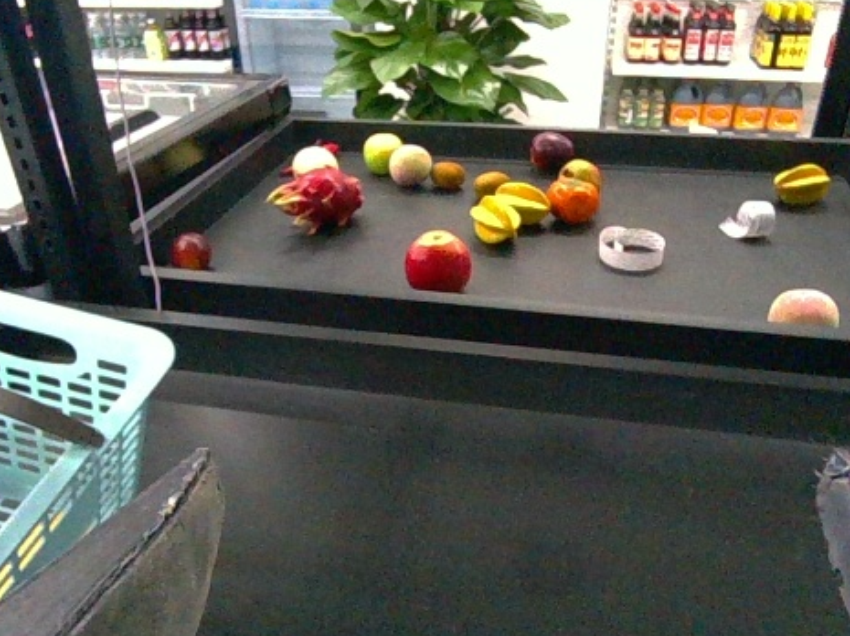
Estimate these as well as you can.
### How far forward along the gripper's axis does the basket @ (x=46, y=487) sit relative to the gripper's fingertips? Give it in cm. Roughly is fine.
Roughly 25 centimetres ahead of the tips.

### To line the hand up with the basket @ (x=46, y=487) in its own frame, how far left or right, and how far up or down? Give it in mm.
The sideways and vertical offset from the gripper's axis to the basket @ (x=46, y=487) is 252 millimetres left and 250 millimetres down.

